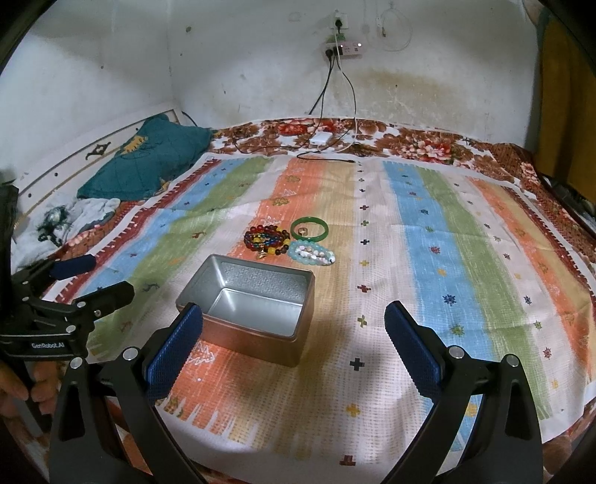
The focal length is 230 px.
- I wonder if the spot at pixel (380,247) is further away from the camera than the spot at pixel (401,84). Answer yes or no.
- no
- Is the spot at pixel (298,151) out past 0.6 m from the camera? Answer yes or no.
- yes
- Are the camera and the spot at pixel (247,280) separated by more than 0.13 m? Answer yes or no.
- yes
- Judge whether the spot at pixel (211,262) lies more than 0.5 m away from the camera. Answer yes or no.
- no
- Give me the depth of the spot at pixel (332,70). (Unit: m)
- approx. 0.835 m
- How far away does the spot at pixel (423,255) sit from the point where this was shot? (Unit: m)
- approx. 0.360 m
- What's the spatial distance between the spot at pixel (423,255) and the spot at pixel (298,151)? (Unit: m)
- approx. 0.644 m
